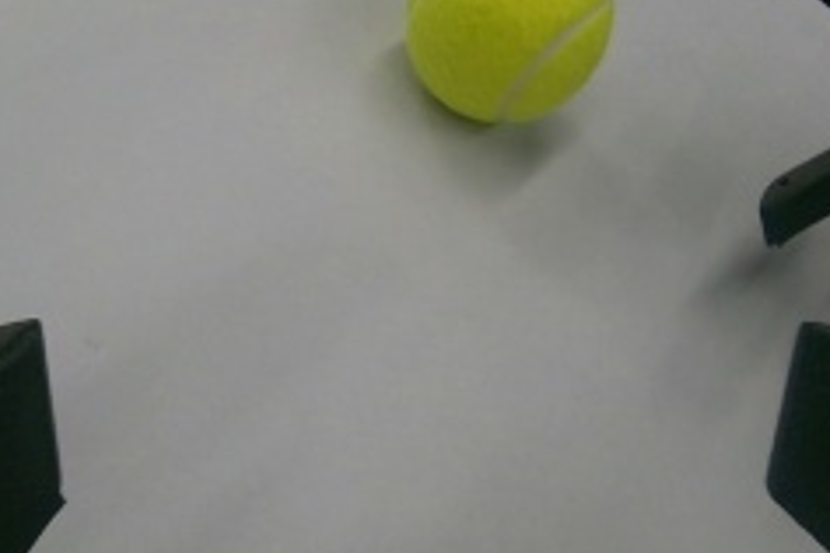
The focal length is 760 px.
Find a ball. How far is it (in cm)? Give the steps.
Location: (506, 15)
Edge pixels: (407, 21), (614, 21)
Size in the image = 614 - 407 = 207 px
Real size ≈ 6.3 cm
Distance = focal length × real size / size in the image = 760 × 6.3 / 207 = 23.1 cm
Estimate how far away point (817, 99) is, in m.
0.34
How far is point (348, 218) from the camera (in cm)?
23.4
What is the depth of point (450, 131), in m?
0.26
